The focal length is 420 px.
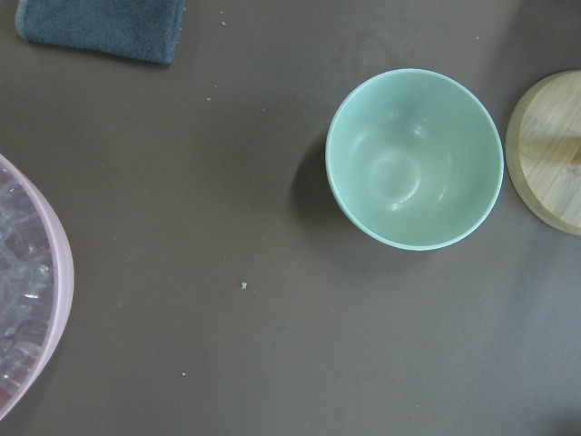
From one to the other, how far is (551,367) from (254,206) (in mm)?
290

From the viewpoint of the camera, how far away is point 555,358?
1.186ft

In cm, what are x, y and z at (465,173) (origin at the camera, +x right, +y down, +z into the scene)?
(13.7, -3.4, 33.0)

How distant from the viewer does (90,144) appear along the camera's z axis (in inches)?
13.26

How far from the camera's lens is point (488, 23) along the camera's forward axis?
38.4cm

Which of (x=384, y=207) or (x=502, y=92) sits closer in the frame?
(x=384, y=207)

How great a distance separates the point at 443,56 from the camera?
37.6cm

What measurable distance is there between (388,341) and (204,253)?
6.58 inches

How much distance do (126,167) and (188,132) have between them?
0.057 m

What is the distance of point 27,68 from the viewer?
0.337 metres

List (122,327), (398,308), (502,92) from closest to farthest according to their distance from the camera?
(122,327)
(398,308)
(502,92)

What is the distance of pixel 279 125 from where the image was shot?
0.355 meters

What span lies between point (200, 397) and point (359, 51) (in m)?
0.317

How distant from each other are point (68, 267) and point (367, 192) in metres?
0.223

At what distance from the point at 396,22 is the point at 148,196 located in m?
0.264

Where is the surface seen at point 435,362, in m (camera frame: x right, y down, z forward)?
(0.120, 0.122, 0.350)

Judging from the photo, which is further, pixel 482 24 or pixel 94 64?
pixel 482 24

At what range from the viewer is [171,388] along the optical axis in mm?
327

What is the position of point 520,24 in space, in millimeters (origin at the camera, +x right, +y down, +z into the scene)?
(212, -178, 387)

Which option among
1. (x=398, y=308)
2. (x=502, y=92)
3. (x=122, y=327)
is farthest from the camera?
(x=502, y=92)

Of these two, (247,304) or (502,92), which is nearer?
(247,304)

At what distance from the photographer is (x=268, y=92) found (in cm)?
35.6

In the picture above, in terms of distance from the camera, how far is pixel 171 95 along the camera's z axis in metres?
0.347
